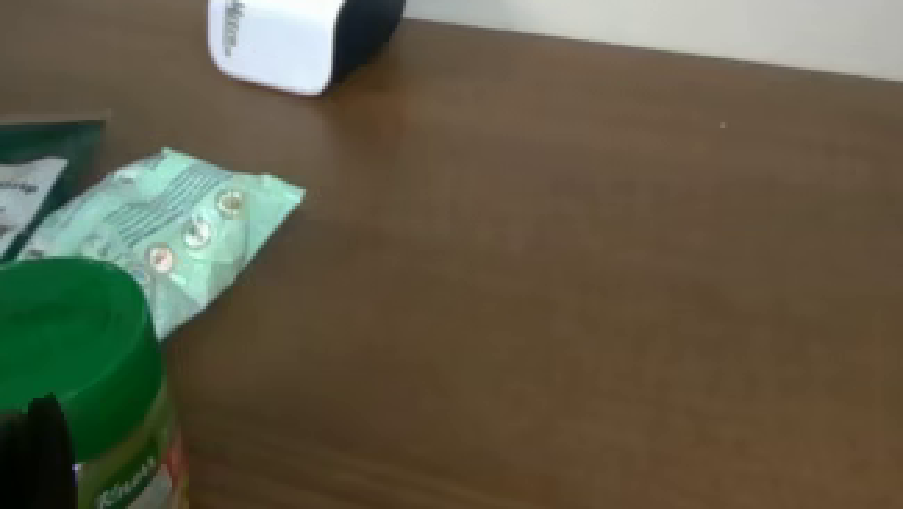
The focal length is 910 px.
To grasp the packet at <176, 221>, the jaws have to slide left.
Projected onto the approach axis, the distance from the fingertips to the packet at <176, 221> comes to 23.5 cm.
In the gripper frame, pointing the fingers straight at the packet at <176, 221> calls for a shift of 12.5 cm left and 10.5 cm down.
